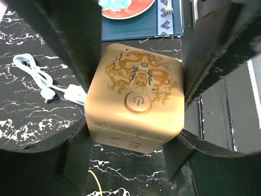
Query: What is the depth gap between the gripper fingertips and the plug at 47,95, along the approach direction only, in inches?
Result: approximately 8.4 in
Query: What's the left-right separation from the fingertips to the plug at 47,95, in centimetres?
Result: 23.3 cm to the left
